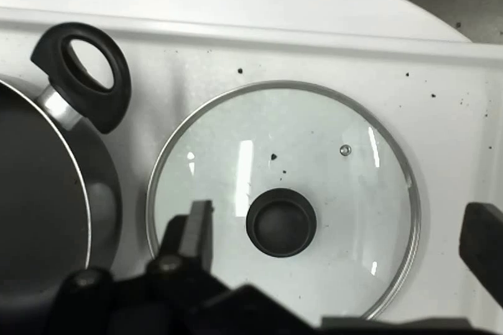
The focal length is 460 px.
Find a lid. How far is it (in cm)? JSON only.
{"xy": [280, 151], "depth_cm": 41.8}
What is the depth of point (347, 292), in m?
0.417
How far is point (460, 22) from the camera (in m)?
1.094
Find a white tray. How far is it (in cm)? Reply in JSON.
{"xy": [451, 92], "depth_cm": 38.8}
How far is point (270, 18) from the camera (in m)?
0.404
